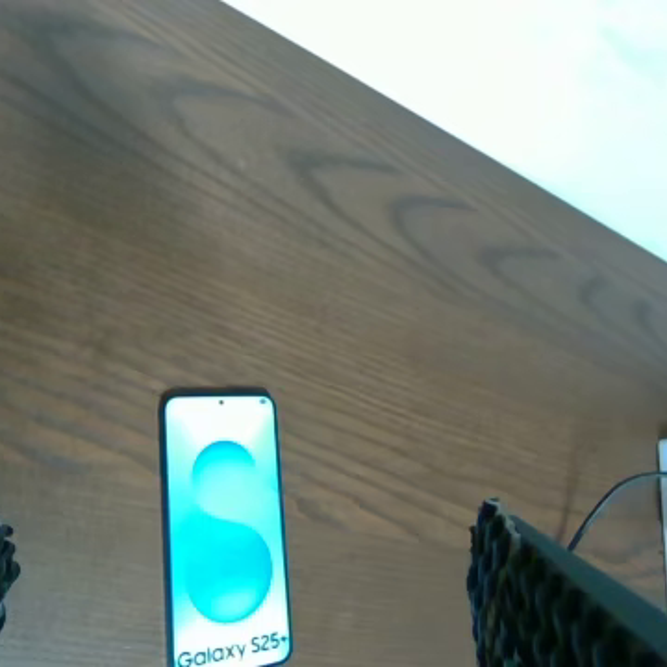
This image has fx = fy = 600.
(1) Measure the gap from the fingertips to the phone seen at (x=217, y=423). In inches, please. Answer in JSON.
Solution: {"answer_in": 10.4}
